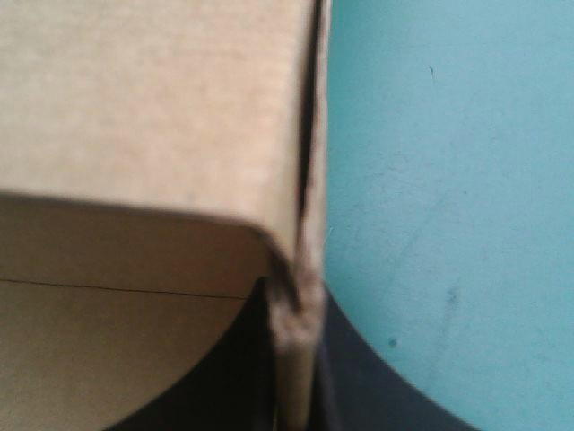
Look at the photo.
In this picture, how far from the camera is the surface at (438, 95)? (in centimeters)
26.7
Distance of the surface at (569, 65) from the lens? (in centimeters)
25.7
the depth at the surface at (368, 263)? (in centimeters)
23.7
